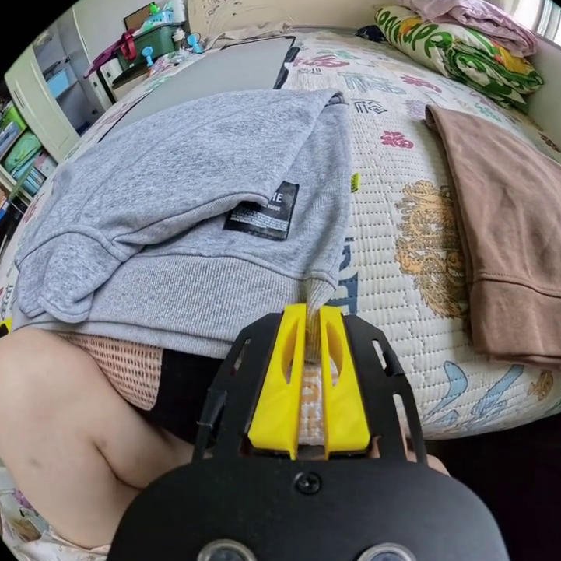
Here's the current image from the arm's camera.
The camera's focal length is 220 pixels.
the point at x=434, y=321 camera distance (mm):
247
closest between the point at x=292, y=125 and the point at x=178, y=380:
point at x=178, y=380
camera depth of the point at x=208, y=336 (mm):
242
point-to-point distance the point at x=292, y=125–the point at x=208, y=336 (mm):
407
